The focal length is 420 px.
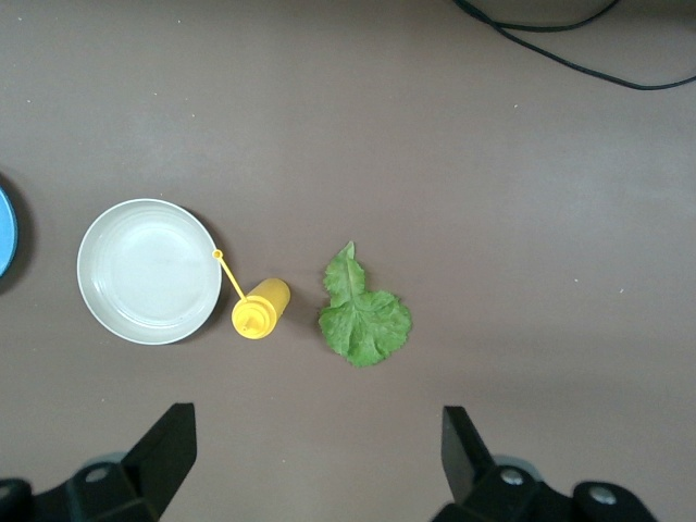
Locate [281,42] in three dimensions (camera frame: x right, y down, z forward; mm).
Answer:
(-91, -289, 549)

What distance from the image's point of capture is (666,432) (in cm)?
58.0

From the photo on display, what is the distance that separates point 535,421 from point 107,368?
610mm

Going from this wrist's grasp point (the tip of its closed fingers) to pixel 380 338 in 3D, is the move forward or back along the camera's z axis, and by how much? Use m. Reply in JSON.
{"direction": "forward", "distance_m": 0.407}

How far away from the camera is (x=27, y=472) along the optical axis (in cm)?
61.4

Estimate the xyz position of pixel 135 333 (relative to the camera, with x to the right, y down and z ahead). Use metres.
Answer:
(-0.295, 0.097, 0.574)

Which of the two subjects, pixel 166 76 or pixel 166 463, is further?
pixel 166 76

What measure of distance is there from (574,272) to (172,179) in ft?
1.833

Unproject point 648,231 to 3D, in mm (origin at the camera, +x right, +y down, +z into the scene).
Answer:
(398, -42, 557)

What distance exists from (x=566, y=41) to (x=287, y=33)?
1.186 feet

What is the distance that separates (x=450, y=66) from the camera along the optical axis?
0.546m

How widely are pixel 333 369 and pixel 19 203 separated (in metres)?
0.494

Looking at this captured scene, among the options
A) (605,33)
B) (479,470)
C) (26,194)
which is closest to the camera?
(479,470)

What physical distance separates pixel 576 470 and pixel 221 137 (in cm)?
67.6

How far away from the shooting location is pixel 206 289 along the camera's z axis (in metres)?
0.571

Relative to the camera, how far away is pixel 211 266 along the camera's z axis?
567 mm

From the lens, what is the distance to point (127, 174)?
57.0 centimetres

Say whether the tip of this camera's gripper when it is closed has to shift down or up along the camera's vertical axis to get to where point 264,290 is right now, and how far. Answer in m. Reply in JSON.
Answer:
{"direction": "up", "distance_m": 0.027}

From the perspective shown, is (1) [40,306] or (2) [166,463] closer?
(2) [166,463]

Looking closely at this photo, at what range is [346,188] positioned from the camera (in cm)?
56.4

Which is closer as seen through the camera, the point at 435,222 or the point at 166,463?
the point at 166,463

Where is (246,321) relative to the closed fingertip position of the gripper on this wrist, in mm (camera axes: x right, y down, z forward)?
(-95, 0, 265)

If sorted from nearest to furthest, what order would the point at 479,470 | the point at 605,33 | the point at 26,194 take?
the point at 479,470 → the point at 605,33 → the point at 26,194

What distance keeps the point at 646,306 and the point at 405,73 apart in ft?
1.480

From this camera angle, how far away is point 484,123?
55.1 centimetres

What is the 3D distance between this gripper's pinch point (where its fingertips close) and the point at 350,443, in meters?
0.473

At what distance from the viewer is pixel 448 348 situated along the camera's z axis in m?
0.579
